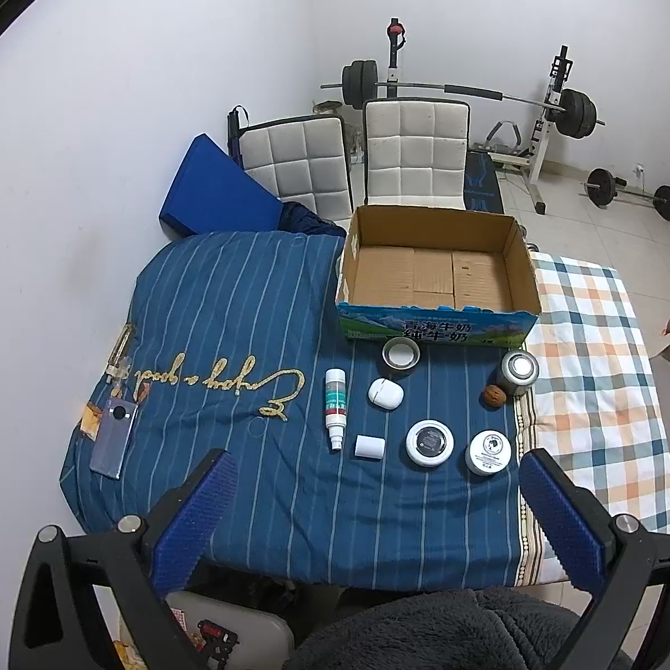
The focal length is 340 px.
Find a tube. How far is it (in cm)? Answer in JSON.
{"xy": [336, 393], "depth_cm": 52.6}
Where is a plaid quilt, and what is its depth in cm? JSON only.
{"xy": [590, 408], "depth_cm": 51.9}
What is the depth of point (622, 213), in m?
1.903
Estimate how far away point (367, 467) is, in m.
0.487
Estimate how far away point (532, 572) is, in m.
0.395
